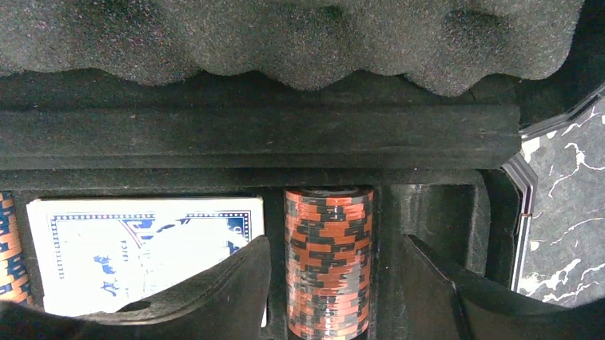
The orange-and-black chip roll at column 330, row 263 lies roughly 1.1 centimetres from the fingertips.
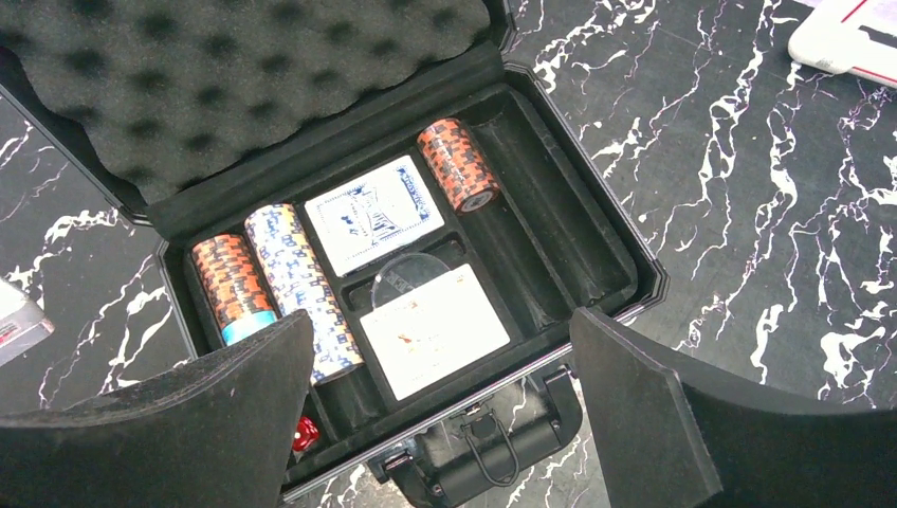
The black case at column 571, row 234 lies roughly 23.7 centimetres from the fingertips.
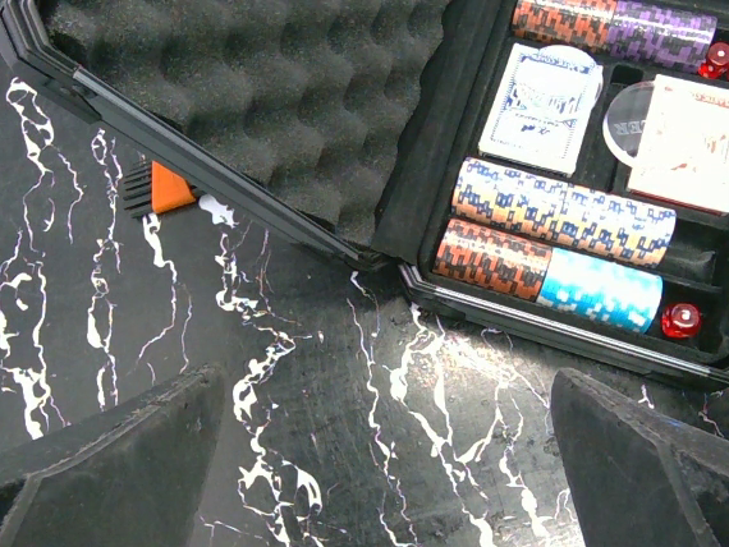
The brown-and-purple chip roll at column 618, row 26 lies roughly 35.0 centimetres from the fingertips.
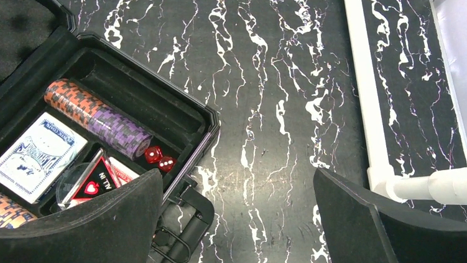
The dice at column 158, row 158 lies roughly 21.9 centimetres from the fingertips.
